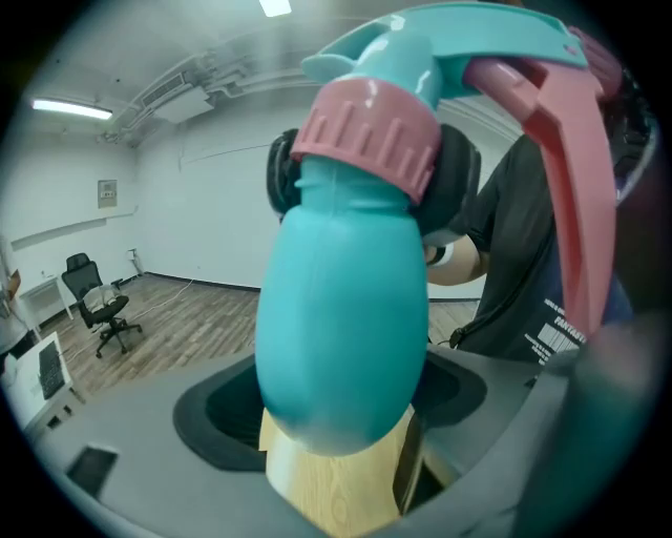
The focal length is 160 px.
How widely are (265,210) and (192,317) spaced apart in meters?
1.813

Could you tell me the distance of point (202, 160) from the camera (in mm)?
1855

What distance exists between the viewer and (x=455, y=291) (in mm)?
2435

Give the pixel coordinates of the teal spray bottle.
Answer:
[342,314]

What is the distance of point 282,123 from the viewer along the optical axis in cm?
173.5

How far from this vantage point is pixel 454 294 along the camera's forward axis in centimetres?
245.8

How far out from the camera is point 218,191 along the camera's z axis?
79.69 inches

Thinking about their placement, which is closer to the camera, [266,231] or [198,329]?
[198,329]

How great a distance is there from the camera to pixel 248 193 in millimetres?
2044

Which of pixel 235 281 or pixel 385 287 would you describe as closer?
pixel 385 287

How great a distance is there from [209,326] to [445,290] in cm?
360.4

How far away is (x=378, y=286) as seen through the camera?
0.073 meters

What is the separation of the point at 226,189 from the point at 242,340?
2164mm

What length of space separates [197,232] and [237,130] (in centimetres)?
180.6

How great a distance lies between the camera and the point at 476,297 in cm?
247.4

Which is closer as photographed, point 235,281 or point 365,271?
point 365,271

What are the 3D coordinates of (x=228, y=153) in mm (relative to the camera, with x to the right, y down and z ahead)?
(-1632, -1698, 1849)

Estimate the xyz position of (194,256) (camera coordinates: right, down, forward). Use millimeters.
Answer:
(-2597, -145, 2361)
